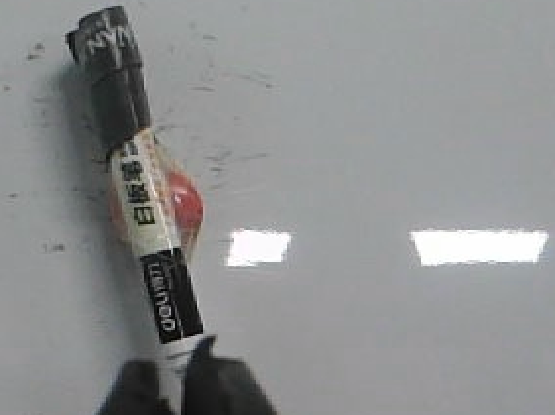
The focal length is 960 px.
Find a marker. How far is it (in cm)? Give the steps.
Location: (101, 46)
Edge pixels: (116, 200), (171, 184)
Size in pixels = sqrt((171 - 116)**2 + (200 - 184)**2) = 57 px
Physical size ~ 1.8 cm
Depth = focal length * physical size / size in pixels = 960 * 1.8 / 57 = 30.3 cm
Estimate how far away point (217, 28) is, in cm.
33.3
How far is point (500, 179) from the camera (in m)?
0.33
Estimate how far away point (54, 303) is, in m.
0.32
